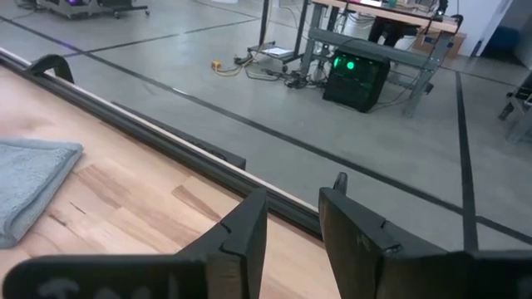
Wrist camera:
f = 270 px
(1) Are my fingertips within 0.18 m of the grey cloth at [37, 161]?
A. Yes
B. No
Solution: B
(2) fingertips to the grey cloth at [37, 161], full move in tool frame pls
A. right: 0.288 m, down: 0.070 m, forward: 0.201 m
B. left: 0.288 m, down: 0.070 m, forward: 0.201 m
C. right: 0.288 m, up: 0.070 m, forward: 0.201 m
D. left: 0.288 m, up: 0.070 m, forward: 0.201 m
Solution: B
